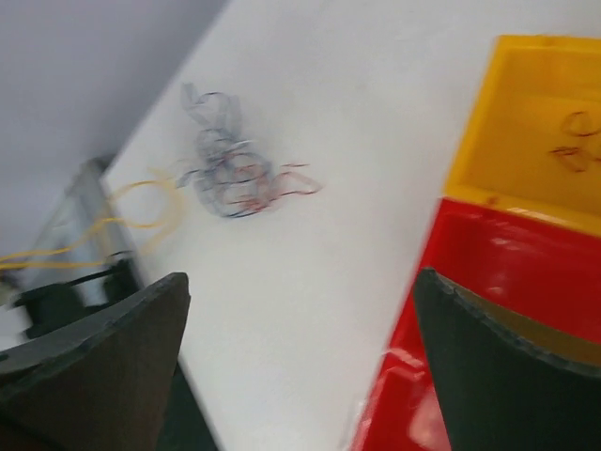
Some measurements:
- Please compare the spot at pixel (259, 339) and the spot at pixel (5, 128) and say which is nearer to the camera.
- The spot at pixel (259, 339) is closer.
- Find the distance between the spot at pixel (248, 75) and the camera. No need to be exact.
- Depth: 52 cm.
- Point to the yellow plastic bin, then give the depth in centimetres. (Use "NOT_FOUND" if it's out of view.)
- (582, 113), 31 cm
